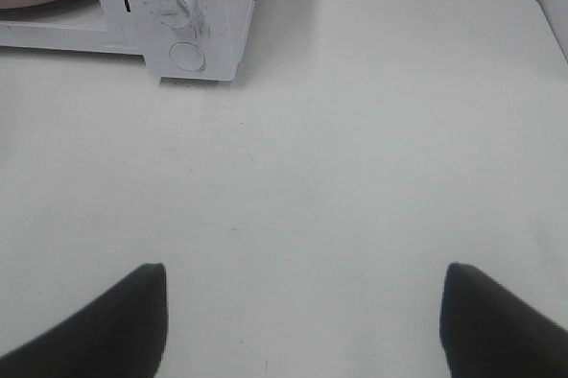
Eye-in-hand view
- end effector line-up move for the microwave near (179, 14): left by 109 millimeters, up by 51 millimeters
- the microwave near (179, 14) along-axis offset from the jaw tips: 363 millimeters
